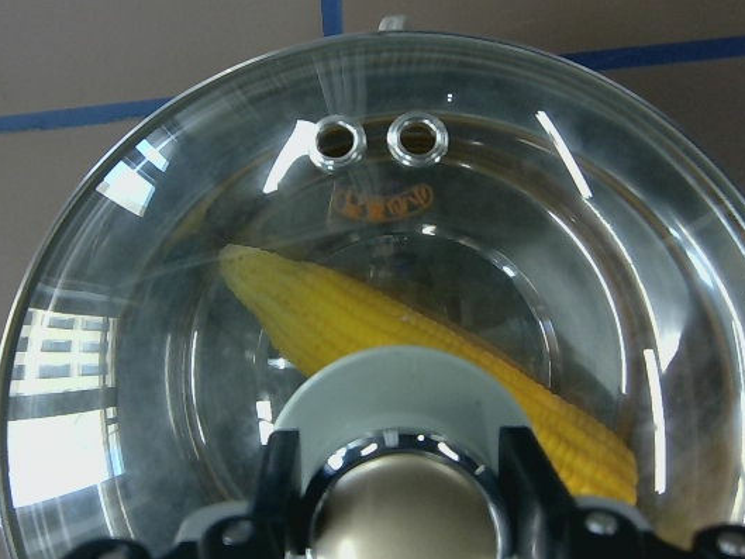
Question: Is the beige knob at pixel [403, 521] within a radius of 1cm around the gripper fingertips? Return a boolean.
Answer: false

